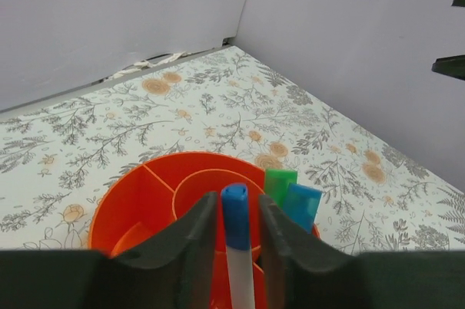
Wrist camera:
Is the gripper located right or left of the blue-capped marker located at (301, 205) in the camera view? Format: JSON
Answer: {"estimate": "left"}
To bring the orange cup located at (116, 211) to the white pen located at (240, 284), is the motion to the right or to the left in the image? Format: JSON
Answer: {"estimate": "right"}
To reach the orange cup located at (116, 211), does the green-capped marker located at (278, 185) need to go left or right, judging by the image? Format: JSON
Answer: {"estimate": "left"}
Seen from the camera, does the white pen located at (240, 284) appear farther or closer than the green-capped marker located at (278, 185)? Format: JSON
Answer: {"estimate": "closer"}
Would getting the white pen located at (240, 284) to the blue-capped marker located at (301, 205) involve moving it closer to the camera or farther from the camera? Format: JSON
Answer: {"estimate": "farther"}
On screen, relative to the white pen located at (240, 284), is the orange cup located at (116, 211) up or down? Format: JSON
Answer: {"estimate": "up"}
